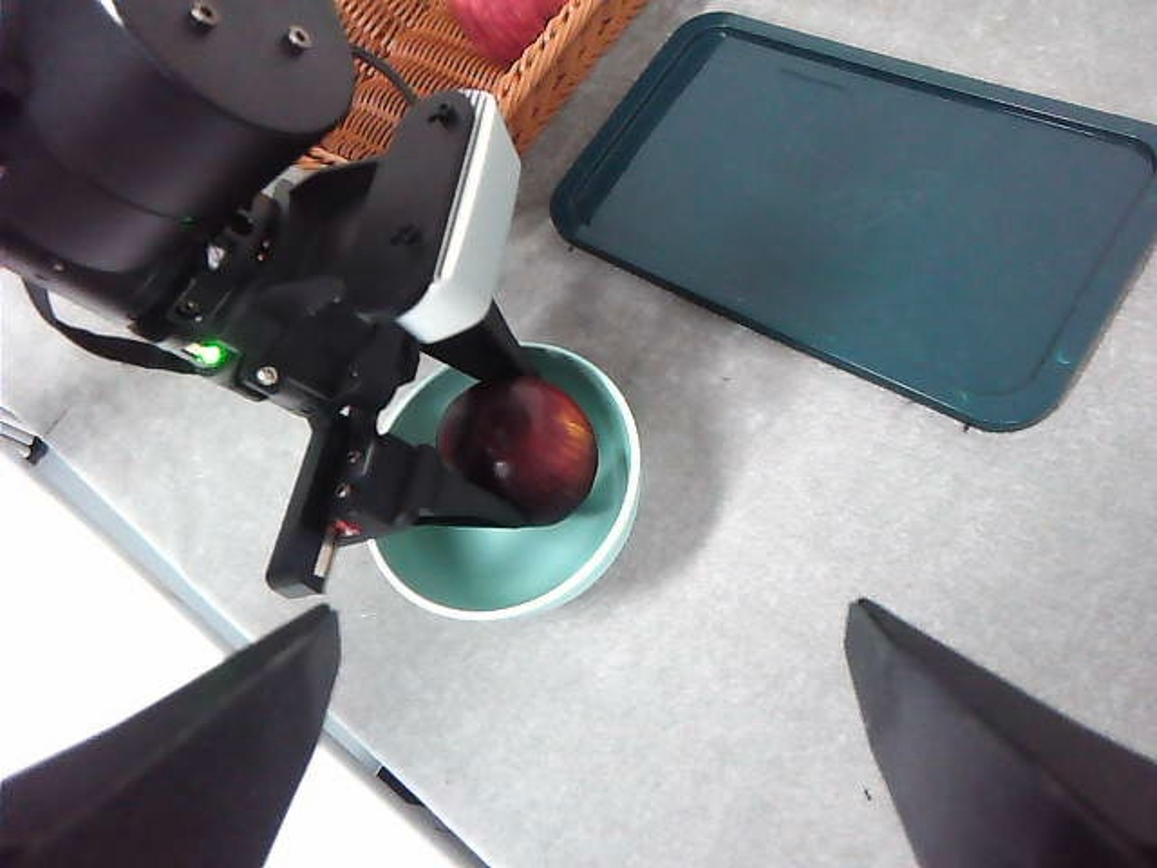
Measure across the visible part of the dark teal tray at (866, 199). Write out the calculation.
Physical span ~ 27.1 cm
Edge pixels: (633, 86), (1121, 301)
Apparent span = sqrt((1121 - 633)**2 + (301 - 86)**2) = 533 px
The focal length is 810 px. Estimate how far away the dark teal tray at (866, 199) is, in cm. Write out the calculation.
Distance = focal length * physical span / apparent span = 810 * 27.1 / 533 = 41.2 cm
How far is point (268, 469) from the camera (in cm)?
43.7
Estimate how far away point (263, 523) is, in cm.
42.3
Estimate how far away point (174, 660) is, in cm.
40.2
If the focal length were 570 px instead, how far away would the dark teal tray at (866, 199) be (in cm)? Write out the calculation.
Distance = focal length * physical span / apparent span = 570 * 27.1 / 533 = 29.0 cm
